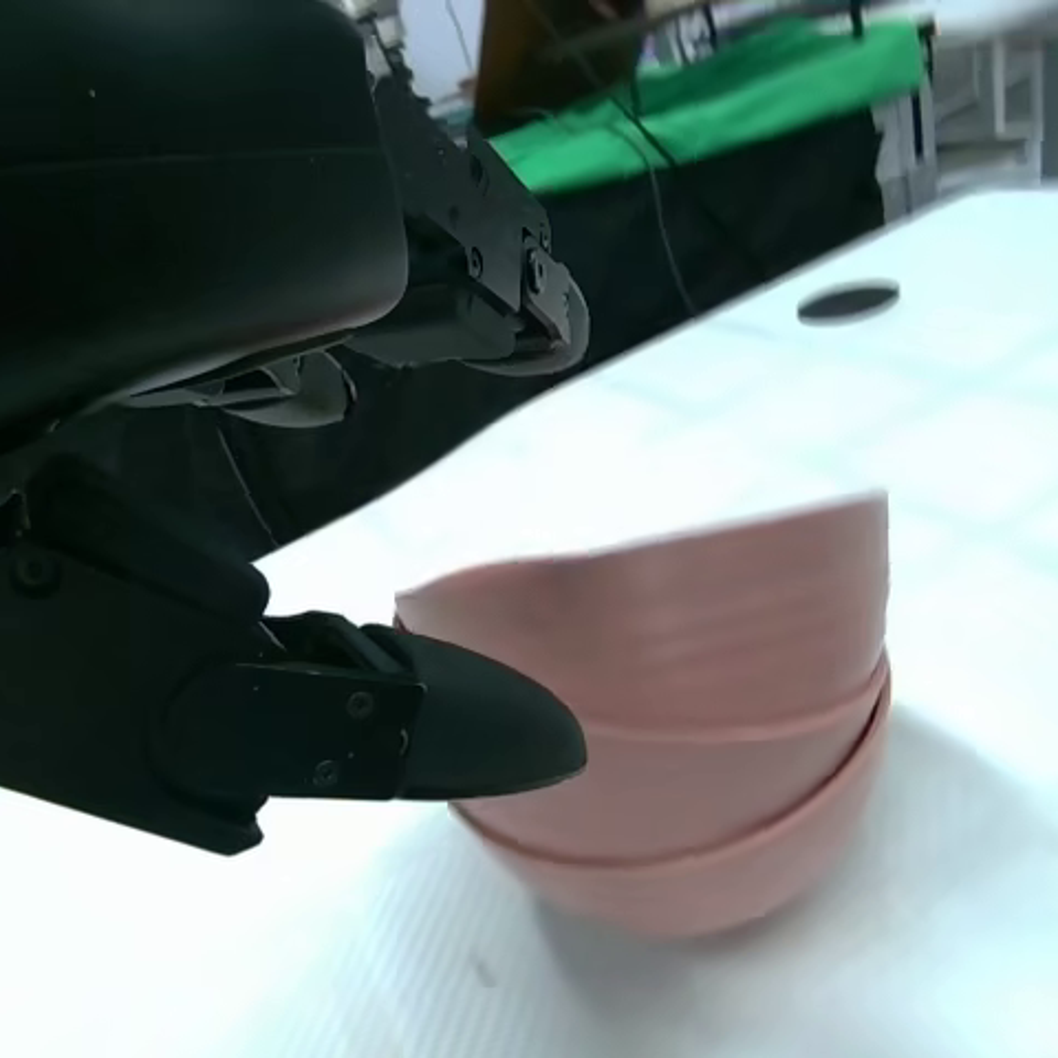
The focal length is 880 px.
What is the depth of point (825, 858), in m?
0.205
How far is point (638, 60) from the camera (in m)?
0.889
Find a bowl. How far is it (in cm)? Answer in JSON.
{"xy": [649, 799], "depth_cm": 18.3}
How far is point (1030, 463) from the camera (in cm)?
35.0
